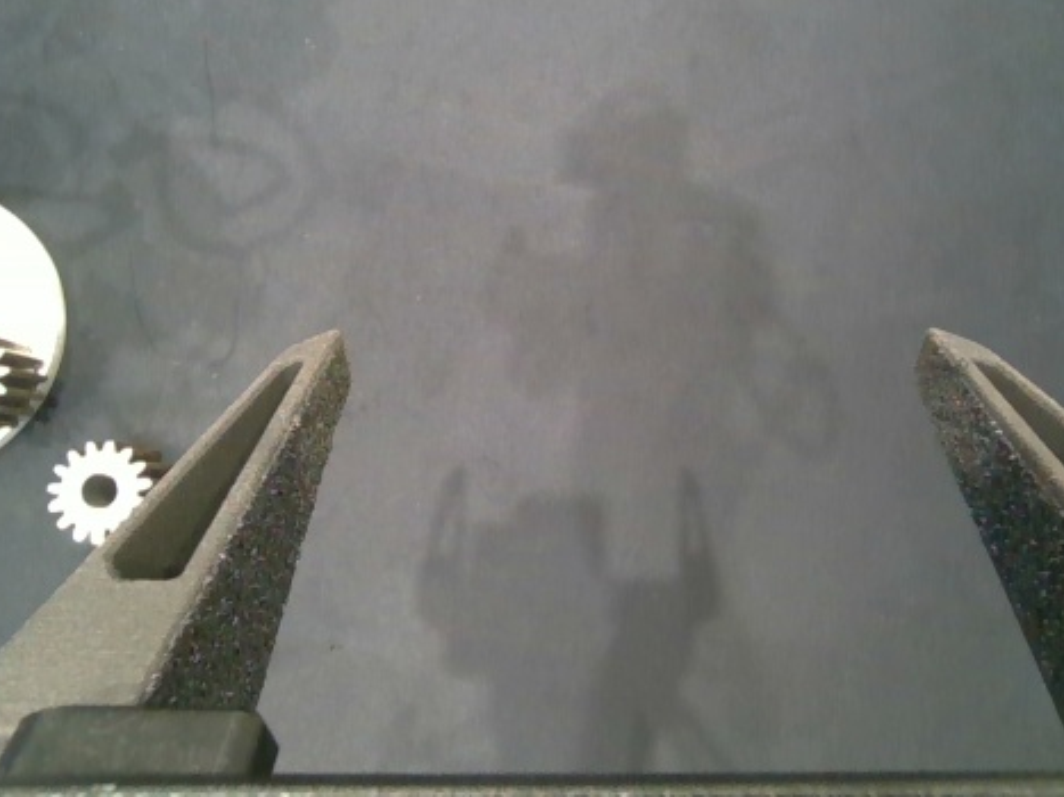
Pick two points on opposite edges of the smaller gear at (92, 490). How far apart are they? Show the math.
True size ≈ 4.2 cm
Opposite edges: (60, 529), (129, 447)
Apparent size = √((129 − 60)² + (529 − 447)²) = 107 px
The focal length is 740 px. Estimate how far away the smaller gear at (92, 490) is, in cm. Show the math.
Depth = focal length × true size / apparent size = 740 × 4.2 / 107 = 29.0 cm
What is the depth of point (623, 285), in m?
0.35
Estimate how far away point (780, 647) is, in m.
0.34
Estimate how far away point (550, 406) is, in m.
0.34
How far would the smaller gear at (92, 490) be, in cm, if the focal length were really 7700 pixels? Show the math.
Depth = focal length × true size / apparent size = 7700 × 4.2 / 107 = 302.2 cm
